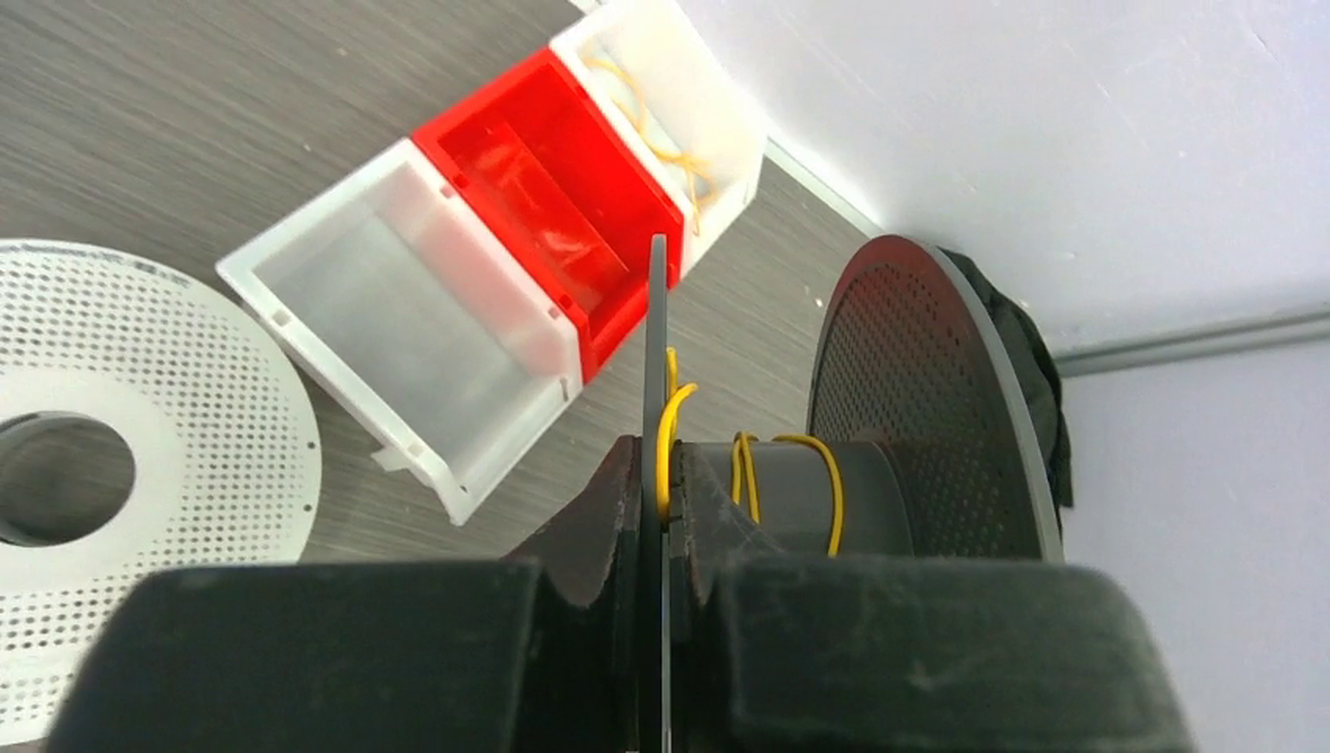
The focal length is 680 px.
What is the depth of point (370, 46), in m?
0.441
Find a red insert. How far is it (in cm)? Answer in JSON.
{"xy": [524, 148], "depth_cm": 48.9}
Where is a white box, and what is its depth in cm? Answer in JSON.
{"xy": [380, 281], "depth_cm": 42.0}
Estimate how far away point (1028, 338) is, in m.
0.779
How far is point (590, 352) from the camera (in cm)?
43.9
